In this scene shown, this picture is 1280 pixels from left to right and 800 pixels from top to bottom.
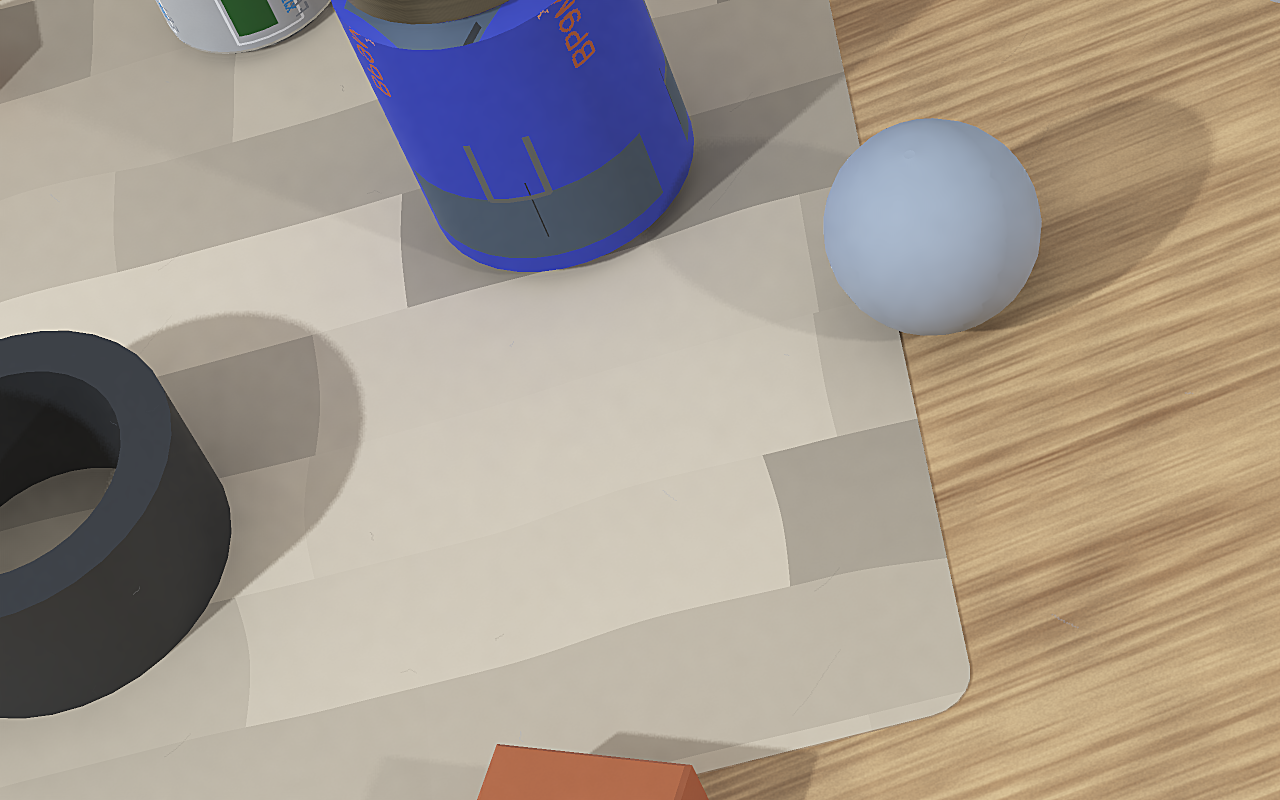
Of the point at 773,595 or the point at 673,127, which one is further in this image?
the point at 673,127

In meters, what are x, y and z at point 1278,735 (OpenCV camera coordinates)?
(0.164, 0.086, 0.849)

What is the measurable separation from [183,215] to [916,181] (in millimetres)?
279

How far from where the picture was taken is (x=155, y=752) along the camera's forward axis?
945 mm

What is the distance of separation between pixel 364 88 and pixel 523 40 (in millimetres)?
165

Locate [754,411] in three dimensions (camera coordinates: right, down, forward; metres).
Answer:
(0.033, 0.003, 0.963)

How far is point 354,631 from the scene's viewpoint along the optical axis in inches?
37.52

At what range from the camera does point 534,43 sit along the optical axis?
0.94m

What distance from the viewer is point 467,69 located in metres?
0.95

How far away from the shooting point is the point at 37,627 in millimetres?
935

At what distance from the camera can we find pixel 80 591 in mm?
932

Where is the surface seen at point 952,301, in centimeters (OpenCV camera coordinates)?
(8.7, -2.8, 92.5)

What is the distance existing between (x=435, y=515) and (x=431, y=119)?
116 millimetres

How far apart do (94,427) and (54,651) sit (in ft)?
0.28

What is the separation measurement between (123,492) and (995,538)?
0.25m

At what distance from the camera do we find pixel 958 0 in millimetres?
1047

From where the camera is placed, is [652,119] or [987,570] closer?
[987,570]

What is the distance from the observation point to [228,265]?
1062 millimetres

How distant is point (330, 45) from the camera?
3.658 feet

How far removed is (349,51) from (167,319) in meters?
0.12
